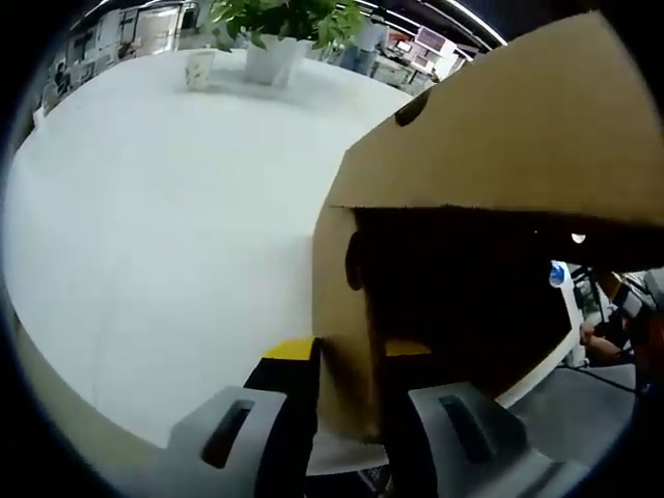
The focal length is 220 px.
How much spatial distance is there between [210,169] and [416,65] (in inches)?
145.20

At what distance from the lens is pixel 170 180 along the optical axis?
17.9cm

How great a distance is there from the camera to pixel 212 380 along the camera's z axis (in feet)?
0.349

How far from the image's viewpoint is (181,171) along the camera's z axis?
0.620ft

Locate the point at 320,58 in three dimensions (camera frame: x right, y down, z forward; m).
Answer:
(-0.289, -2.494, 2.229)

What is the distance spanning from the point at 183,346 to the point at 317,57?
10.771 ft

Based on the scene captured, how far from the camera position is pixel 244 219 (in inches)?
7.35

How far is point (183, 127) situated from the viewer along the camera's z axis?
23.1 cm

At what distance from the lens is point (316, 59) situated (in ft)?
7.251

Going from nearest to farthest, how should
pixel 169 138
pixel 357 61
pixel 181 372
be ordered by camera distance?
pixel 181 372
pixel 169 138
pixel 357 61

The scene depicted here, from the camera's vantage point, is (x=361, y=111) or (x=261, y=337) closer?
(x=261, y=337)

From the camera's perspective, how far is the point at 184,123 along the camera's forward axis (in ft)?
0.776

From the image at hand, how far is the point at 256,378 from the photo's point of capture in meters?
0.069

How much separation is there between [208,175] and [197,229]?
0.073 meters

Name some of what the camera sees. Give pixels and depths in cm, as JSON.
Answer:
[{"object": "white table", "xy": [156, 209], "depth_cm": 15.6}]

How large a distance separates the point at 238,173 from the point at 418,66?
12.086ft

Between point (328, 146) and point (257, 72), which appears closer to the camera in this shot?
point (328, 146)

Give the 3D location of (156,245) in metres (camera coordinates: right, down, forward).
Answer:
(-0.159, 0.003, 0.139)
